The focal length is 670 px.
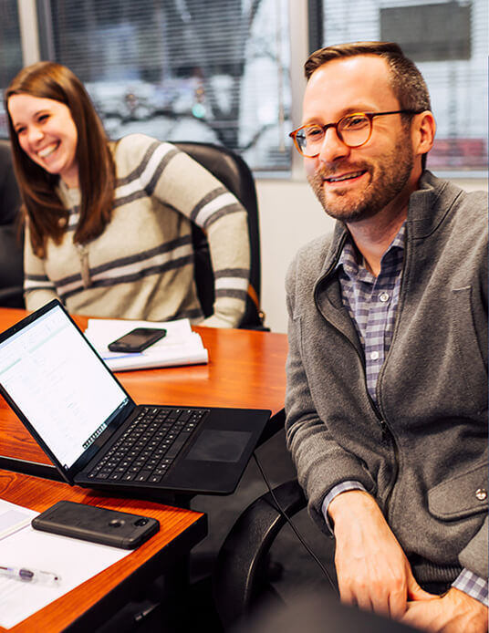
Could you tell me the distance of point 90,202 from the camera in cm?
195

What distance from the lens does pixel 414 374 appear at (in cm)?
101

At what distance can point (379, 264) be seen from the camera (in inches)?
44.6

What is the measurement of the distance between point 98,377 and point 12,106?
120 cm

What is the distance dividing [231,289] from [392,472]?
0.88 m

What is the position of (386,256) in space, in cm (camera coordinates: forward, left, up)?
(109, -23, 10)

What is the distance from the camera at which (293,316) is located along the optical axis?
1203 millimetres

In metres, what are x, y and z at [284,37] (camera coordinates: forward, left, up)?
(2.92, -0.17, 1.21)

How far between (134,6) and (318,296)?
8.60 ft

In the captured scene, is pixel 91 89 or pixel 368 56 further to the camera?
pixel 91 89

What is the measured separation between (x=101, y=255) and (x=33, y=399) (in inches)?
42.0

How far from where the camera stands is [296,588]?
3.87 feet

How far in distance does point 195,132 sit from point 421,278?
2401mm

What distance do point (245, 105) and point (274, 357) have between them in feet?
6.35

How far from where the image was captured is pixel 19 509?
93 cm

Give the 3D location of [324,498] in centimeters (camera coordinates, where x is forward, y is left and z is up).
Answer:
(105, -13, -29)

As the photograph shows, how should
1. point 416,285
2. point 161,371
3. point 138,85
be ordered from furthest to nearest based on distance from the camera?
1. point 138,85
2. point 161,371
3. point 416,285

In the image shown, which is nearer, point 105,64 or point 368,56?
point 368,56

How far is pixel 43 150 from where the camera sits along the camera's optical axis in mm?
1987

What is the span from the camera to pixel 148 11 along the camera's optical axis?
3195mm

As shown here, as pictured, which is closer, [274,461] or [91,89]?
[274,461]

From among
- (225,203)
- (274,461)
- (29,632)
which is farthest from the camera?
(274,461)

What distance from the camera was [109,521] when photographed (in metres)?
0.87
